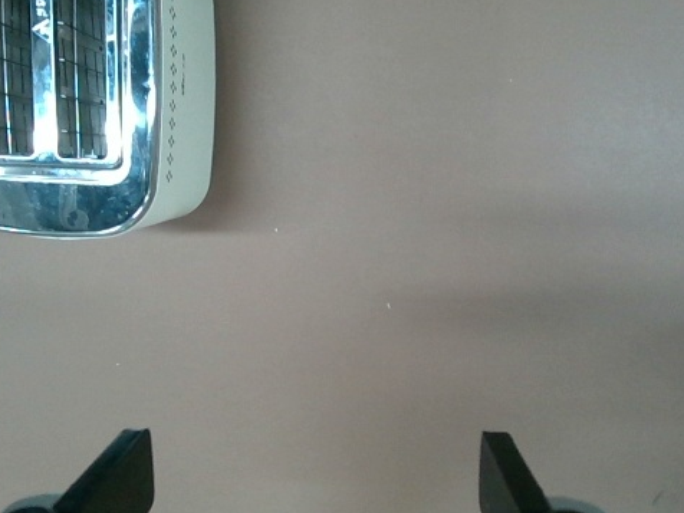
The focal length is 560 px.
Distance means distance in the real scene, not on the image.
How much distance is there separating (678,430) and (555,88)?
1.283 feet

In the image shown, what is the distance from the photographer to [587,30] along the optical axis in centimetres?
53.3

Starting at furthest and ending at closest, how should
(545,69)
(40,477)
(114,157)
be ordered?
(40,477) > (545,69) > (114,157)

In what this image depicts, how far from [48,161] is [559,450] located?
56.5 centimetres

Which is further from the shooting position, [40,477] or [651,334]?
[40,477]

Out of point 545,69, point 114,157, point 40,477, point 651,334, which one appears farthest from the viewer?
point 40,477

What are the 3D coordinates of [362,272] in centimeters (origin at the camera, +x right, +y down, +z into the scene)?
(2.2, 1.6, 57.6)

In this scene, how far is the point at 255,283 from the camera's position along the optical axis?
582mm

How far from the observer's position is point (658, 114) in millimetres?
543

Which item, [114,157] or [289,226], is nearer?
[114,157]

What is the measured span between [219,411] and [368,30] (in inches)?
16.69

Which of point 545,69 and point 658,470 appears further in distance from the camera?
point 658,470

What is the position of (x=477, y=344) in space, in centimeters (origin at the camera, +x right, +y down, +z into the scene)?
(14.3, 9.2, 58.5)

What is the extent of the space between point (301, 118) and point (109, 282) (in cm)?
26.3

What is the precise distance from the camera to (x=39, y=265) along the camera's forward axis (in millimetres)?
585

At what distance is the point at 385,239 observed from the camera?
0.570m

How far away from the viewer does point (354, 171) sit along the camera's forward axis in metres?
0.560

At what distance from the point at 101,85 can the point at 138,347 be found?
0.920ft

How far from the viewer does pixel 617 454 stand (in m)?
0.601

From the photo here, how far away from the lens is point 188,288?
1.917 ft

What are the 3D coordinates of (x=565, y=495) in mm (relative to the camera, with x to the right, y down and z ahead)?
(248, 265, 610)

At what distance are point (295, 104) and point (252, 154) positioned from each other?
66mm

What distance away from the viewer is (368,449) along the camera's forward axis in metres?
0.608
